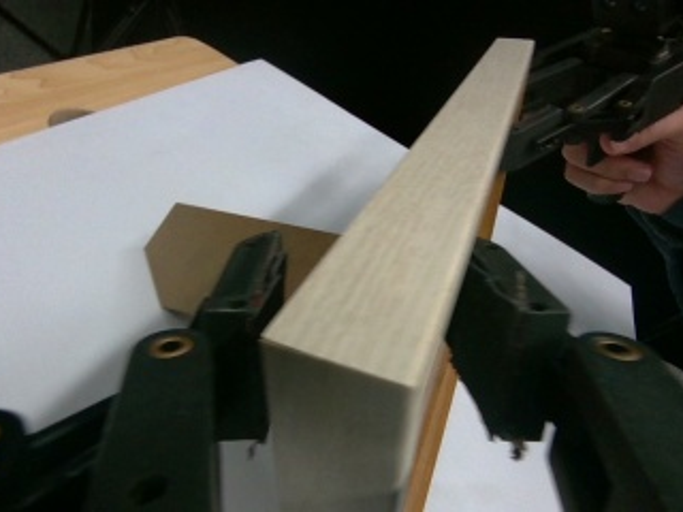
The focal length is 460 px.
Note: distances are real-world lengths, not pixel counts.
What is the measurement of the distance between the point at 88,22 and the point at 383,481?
174.4 centimetres

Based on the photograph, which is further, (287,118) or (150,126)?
(287,118)

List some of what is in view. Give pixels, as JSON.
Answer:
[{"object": "brown back stand", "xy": [199, 250]}]

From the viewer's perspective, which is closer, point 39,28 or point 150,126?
point 150,126

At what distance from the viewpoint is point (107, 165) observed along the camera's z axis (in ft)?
1.079

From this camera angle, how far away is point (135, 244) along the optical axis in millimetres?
289

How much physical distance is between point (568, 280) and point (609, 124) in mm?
260

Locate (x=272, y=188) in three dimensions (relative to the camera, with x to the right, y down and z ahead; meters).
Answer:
(-0.059, -0.056, 0.387)

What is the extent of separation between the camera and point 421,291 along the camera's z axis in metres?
0.066

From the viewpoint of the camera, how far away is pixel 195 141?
0.390m

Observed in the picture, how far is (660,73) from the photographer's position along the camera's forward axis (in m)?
0.251

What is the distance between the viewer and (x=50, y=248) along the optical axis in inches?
10.30

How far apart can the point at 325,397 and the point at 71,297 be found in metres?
0.237

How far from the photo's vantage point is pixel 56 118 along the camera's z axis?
370mm

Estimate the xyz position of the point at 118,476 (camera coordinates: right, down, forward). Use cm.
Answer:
(-2.3, 2.3, 4.7)

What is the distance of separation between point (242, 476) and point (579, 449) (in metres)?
0.192

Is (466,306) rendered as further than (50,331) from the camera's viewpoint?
No

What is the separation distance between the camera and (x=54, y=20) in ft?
5.139
